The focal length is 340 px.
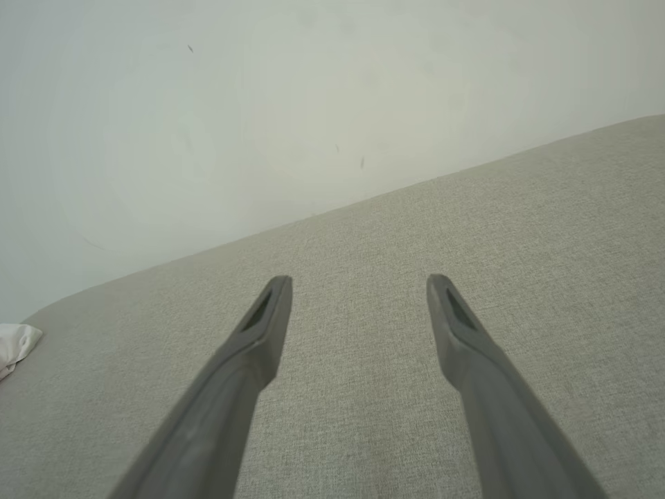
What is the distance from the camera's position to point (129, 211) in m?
0.66

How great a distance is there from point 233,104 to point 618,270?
0.53 m

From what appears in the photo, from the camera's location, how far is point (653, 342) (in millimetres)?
159

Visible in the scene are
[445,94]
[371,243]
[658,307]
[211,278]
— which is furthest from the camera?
[445,94]

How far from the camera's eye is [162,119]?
560mm

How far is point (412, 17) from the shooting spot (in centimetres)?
44.7

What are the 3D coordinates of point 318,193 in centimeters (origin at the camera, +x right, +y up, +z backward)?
(-2.3, 9.8, -60.7)

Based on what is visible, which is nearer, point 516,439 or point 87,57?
point 516,439

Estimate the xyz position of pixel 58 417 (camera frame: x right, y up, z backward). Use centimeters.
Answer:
(-22.7, -14.0, -29.8)

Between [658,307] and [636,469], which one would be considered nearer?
[636,469]

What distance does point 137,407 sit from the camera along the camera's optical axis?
267mm

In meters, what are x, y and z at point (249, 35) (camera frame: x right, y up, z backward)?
(-0.115, 0.298, -0.481)

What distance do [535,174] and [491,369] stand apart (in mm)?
326

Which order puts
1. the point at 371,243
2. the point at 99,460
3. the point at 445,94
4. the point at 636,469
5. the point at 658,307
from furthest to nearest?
the point at 445,94 → the point at 371,243 → the point at 99,460 → the point at 658,307 → the point at 636,469

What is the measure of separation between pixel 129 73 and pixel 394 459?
61.0cm

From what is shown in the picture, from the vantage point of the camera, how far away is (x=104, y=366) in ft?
1.08

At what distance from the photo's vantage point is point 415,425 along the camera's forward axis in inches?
7.01

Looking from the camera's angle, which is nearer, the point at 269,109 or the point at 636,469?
the point at 636,469

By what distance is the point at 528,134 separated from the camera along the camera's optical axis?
51.3cm

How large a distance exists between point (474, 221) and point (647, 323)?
0.15 meters

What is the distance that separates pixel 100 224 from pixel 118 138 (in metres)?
0.19

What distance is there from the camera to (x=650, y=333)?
0.16 metres

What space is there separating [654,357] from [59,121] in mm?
781
